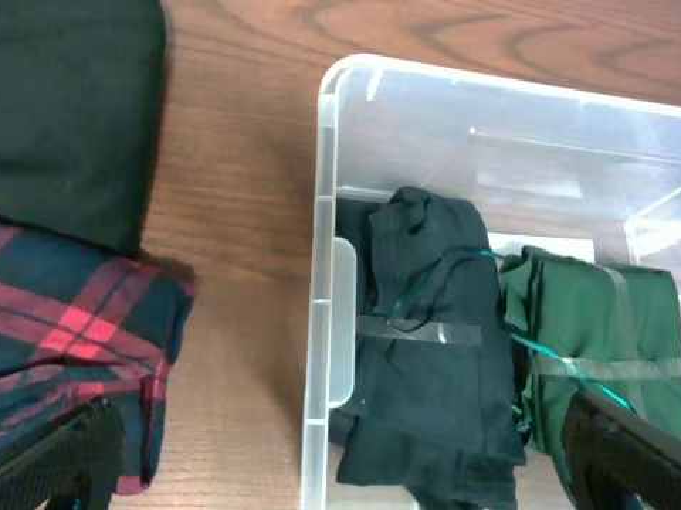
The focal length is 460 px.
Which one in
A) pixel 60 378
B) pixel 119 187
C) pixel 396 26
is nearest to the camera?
pixel 60 378

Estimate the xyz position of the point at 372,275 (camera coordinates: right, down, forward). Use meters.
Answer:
(0.021, 0.014, 0.309)

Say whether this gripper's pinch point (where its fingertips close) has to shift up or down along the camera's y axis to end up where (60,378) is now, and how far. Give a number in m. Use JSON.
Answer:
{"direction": "down", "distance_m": 0.034}

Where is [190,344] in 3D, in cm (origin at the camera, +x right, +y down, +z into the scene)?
(-10.3, 6.2, 31.4)

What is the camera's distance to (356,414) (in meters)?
0.276

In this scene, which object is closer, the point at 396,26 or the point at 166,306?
the point at 166,306

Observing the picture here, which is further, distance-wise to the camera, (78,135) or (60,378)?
(78,135)

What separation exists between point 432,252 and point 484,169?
7.9 centimetres

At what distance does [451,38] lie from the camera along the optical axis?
441mm

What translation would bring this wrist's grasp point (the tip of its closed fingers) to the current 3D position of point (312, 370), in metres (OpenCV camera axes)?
(-0.010, 0.016, 0.103)

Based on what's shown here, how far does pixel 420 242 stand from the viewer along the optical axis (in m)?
0.306

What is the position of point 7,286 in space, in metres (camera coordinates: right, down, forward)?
(-0.188, 0.018, 0.255)

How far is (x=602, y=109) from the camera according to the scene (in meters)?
0.277

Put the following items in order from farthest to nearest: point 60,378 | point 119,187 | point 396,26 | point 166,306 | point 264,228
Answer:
point 396,26
point 264,228
point 119,187
point 166,306
point 60,378

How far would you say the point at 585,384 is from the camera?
0.994ft

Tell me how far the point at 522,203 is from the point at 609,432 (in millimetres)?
328

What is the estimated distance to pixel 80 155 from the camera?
29.0 centimetres

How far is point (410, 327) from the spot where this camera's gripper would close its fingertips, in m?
0.210

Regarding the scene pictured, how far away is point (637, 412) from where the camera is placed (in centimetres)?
30.2

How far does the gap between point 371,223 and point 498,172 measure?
0.105m

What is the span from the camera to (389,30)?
43.0 cm

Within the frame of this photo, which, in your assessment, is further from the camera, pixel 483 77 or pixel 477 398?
pixel 477 398

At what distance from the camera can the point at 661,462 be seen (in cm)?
6.8

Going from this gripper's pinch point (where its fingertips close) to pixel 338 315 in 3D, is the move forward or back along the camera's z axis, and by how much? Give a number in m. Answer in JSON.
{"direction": "forward", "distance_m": 0.134}

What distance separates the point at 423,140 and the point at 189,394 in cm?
22.9

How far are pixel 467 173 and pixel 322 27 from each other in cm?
19.8

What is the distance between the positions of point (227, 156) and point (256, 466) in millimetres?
227
